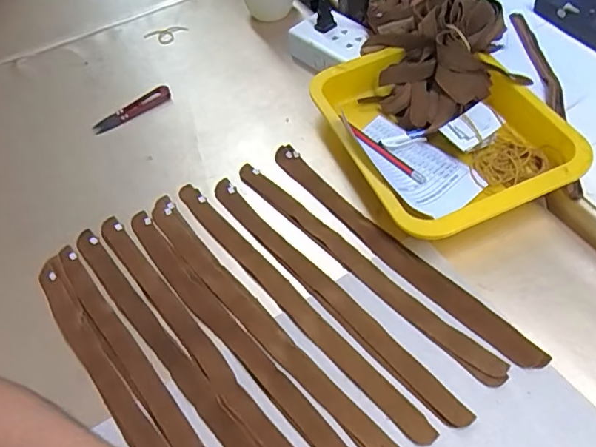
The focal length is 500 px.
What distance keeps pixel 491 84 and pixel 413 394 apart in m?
0.328

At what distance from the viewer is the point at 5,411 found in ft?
0.919

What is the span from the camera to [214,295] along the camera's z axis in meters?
0.441

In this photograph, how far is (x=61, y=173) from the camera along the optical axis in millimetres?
579

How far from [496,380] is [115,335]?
30.9cm

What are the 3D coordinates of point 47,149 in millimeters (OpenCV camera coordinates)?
(-296, -87, 606)

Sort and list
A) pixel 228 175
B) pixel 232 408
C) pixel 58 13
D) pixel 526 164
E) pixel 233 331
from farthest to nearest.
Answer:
pixel 58 13 → pixel 228 175 → pixel 526 164 → pixel 233 331 → pixel 232 408

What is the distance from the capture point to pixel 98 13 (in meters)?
0.813

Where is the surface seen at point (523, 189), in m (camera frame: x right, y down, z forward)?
(0.198, -0.029, 0.427)

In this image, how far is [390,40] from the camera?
0.576 metres

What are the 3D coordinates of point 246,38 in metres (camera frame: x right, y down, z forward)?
(-0.070, -0.253, 0.685)

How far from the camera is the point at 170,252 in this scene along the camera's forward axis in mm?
474

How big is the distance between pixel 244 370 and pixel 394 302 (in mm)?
136

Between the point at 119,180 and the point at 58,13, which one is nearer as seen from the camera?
the point at 119,180

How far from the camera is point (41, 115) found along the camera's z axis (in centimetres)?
63.9

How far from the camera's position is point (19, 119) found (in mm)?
647

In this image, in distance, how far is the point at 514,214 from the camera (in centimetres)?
46.1

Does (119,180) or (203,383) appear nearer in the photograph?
(203,383)

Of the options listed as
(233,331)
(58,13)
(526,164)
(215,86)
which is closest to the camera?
(233,331)

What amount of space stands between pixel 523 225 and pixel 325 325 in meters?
0.209

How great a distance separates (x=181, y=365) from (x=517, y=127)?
0.401 meters

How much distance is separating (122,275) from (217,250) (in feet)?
0.292

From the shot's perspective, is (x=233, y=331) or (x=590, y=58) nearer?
(x=233, y=331)
